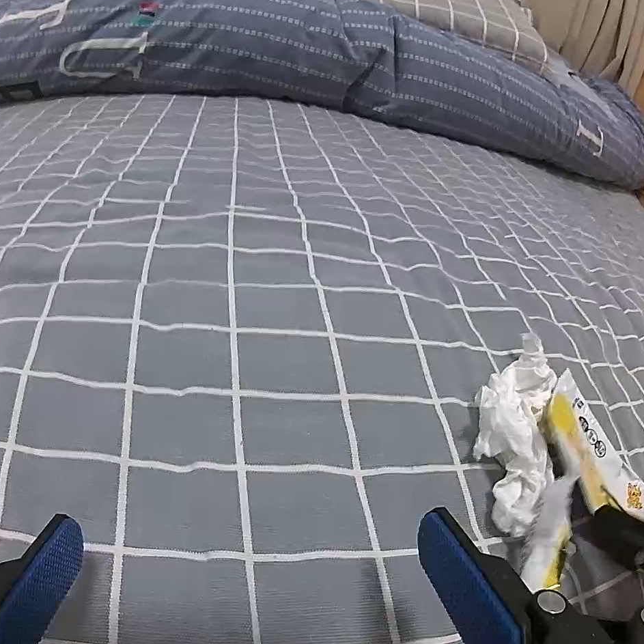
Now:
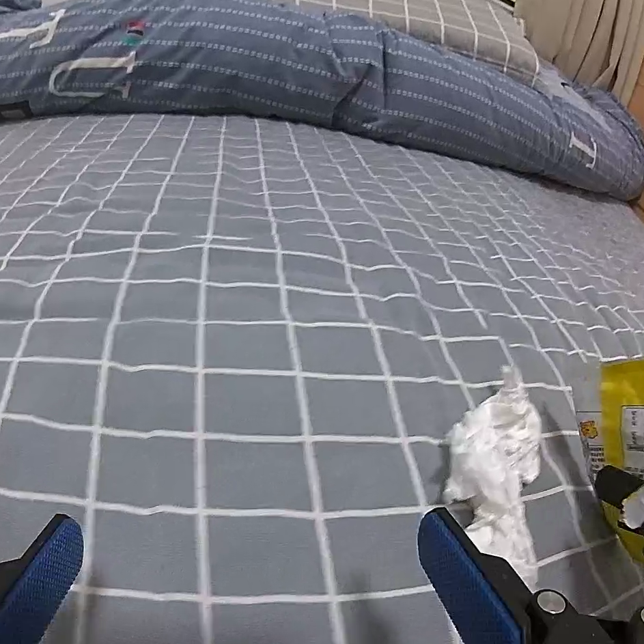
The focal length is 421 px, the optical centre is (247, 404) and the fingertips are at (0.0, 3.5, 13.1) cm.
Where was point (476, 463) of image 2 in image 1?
[503, 418]
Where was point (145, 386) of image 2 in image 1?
[176, 345]
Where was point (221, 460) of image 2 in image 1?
[258, 417]
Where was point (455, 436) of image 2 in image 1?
[482, 396]
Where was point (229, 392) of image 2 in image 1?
[263, 351]
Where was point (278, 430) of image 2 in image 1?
[314, 388]
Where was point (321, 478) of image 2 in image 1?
[358, 435]
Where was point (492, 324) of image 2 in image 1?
[511, 297]
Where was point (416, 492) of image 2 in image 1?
[450, 450]
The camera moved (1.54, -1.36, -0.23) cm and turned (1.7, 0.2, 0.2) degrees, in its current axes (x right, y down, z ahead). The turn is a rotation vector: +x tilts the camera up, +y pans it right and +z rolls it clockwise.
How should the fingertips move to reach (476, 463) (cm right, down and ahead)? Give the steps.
Same point in image 1: (503, 418)
Lens distortion: too large to triangulate
Estimated depth ≈ 16.3 cm
Right of the camera ≈ 10.0 cm
Down from the camera ≈ 2.5 cm
From the fingertips = (right, down, depth) - fingertips = (10.0, 2.5, 16.3) - (0.0, 3.5, 13.1) = (10.0, -1.0, 3.2) cm
Is that point where the fingertips would close? no
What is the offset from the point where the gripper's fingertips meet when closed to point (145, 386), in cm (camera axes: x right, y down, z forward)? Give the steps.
Same point in image 1: (176, 345)
Lens distortion: small
Corrected for the turn = (176, 345) rotated by (-1.7, -0.2, -0.2) degrees = (175, 358)
Shift in x = 175 - 145 = 30 px
Pixels from centre = 175 - 247 = -72 px
Depth = (focal length × move right - pixels from centre × move ahead) / shift = (421 × 1.54 - (-72) × (-0.23)) / 30 = (648.34 - 16.56) / 30 = 631.78 / 30 = 21.1 cm
Right of the camera ≈ -5.2 cm
Down from the camera ≈ -1.0 cm
From the fingertips = (right, down, depth) - fingertips = (-5.2, -1.0, 21.1) - (0.0, 3.5, 13.1) = (-5.2, -4.5, 8.0) cm
Is that point where the fingertips would close? no
